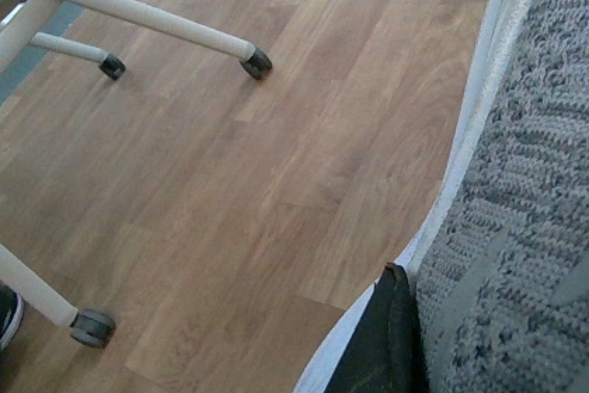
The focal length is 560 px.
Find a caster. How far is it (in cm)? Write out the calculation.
Position in the image: (94, 329)
Edge pixels: (74, 319), (110, 337)
Apparent size = sqrt((110 - 74)**2 + (337 - 319)**2) = 40 px
True size ~ 5.3 cm
Depth = focal length * true size / apparent size = 560 * 5.3 / 40 = 74.2 cm
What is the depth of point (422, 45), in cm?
83.3
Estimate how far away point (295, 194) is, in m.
0.788
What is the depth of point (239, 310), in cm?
71.3
